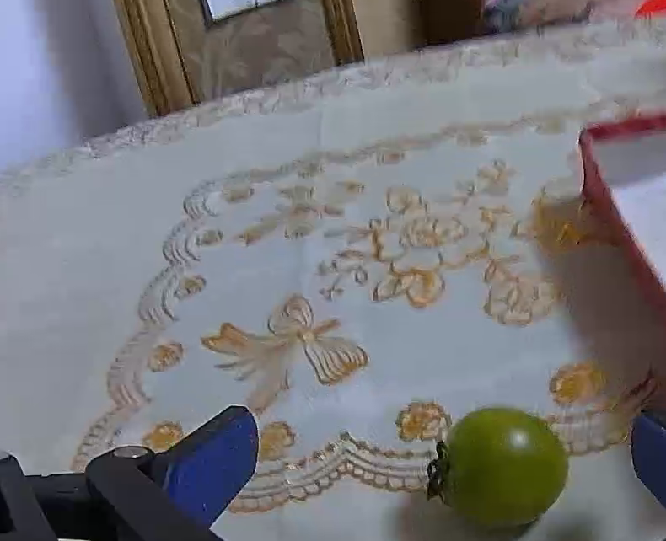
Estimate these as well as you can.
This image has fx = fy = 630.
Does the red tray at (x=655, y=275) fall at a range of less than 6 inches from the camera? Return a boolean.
False
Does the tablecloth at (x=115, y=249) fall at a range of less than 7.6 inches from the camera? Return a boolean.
False
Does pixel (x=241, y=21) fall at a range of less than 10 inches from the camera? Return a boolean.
False
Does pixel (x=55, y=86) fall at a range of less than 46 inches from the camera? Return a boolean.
True
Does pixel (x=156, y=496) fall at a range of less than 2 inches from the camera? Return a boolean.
False
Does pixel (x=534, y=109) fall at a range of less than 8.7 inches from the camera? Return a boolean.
False
